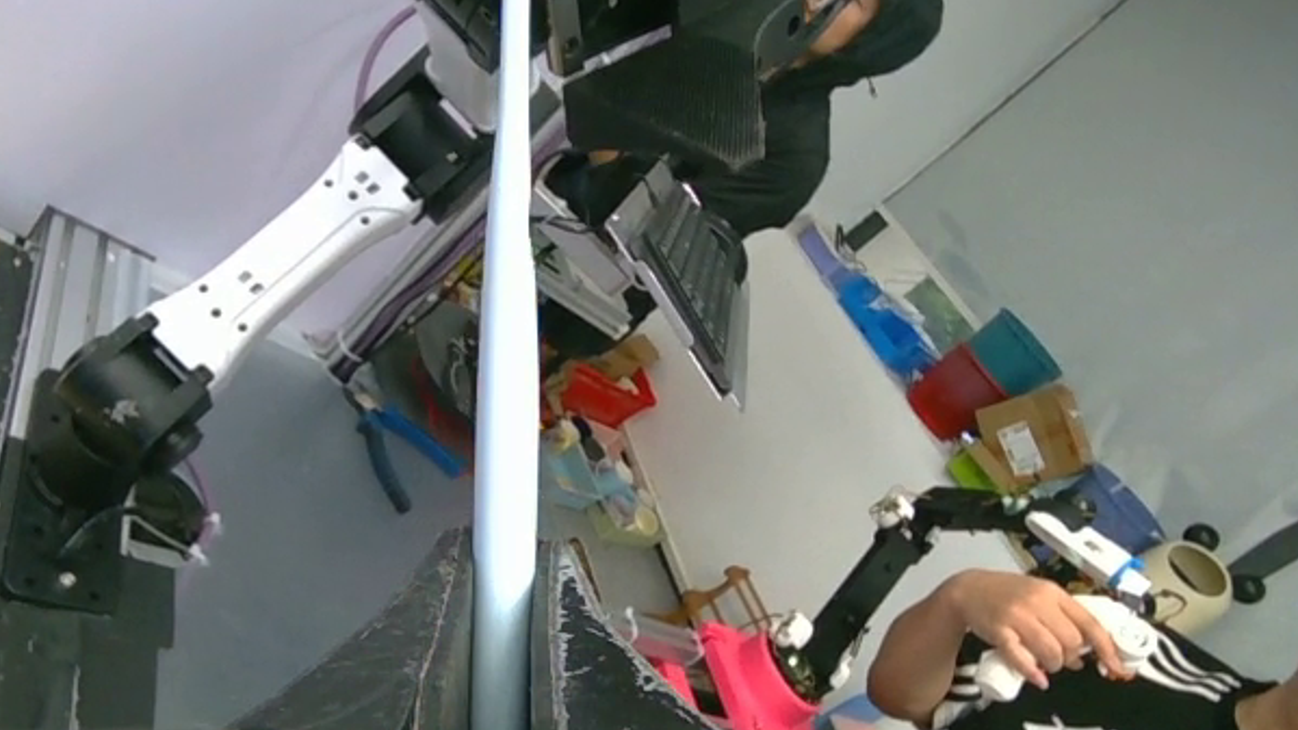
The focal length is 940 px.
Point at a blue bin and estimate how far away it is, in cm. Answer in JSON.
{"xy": [1015, 360], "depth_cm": 256.1}
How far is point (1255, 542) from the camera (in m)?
2.235
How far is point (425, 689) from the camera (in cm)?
8.6
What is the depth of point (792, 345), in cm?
301.6
